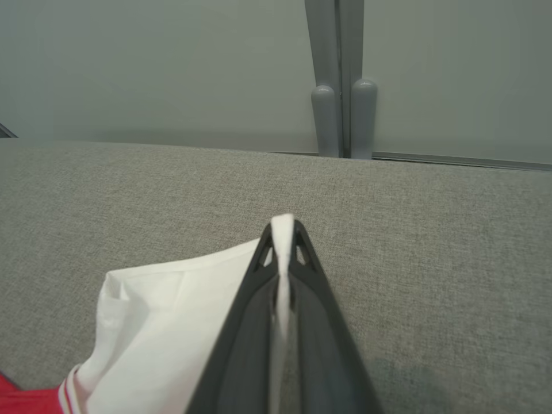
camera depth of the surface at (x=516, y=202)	16.3 cm.
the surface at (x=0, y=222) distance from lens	22.2 cm.
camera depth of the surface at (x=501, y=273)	13.7 cm.
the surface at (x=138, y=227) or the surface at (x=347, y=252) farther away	The surface at (x=138, y=227).
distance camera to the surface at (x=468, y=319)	12.8 cm.
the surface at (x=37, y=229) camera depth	21.1 cm.
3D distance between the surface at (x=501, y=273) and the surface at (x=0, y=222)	34.7 cm.
